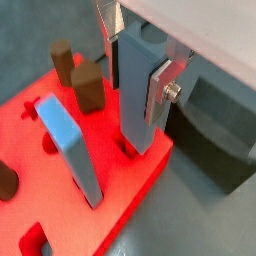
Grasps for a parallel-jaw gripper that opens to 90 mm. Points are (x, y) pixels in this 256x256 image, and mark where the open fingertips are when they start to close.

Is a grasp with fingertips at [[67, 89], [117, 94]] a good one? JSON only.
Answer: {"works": true}

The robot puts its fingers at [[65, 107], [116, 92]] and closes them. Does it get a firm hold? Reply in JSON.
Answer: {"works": true}

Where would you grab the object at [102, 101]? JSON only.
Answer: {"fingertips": [[68, 99], [110, 85]]}

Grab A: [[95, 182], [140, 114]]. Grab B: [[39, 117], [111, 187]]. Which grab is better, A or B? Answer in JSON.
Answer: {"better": "B", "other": "slips"}

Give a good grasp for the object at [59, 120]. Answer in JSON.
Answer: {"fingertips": [[50, 168], [89, 130]]}

